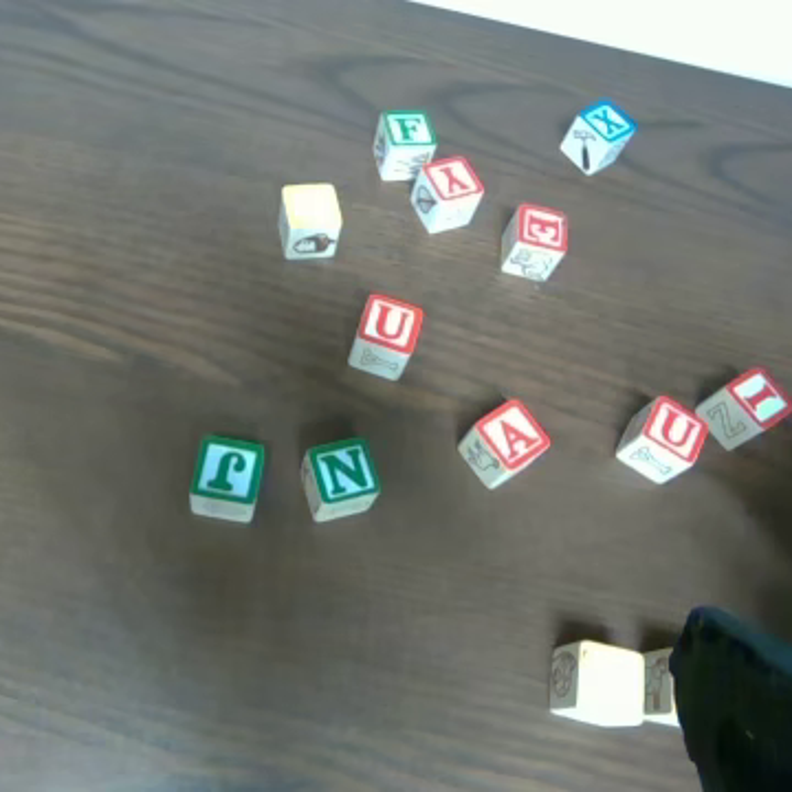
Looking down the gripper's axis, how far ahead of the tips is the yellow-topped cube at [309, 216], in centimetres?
33.3 centimetres

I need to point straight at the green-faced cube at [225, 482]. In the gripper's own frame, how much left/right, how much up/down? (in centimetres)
left by 4.4 centimetres; down by 10.6 centimetres

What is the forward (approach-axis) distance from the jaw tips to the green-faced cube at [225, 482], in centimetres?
20.5 centimetres

